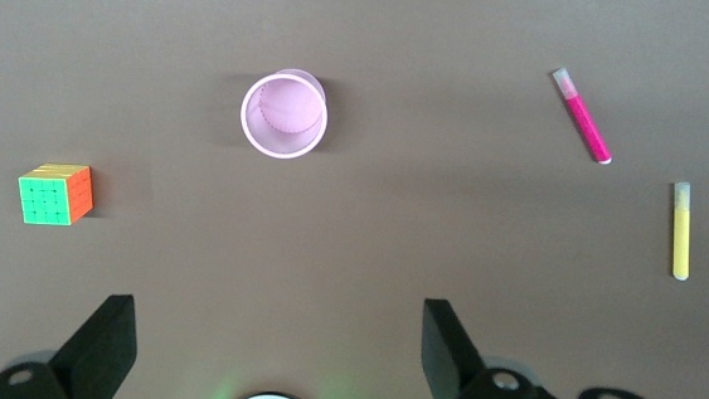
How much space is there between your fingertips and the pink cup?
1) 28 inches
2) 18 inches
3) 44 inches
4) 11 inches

2)

